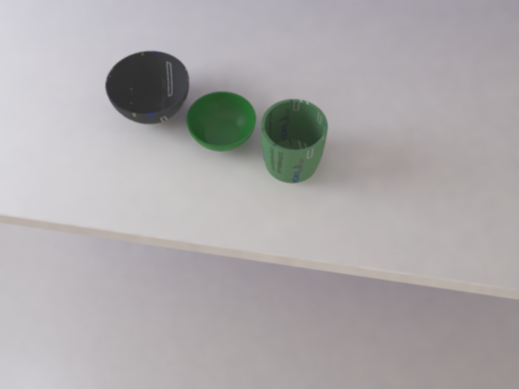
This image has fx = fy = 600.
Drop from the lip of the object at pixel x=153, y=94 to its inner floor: 2 inches
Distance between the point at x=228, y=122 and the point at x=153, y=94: 5 inches
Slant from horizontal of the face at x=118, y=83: 66 deg
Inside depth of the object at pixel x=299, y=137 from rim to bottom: 3 inches
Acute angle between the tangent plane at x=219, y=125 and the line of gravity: 90 deg
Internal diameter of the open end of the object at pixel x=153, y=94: 5 inches
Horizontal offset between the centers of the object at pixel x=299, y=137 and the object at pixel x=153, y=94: 9 inches
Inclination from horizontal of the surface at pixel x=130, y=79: 59 deg
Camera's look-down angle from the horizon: 60 deg
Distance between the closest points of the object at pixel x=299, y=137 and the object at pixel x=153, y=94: 5 inches
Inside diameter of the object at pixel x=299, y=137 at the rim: 3 inches
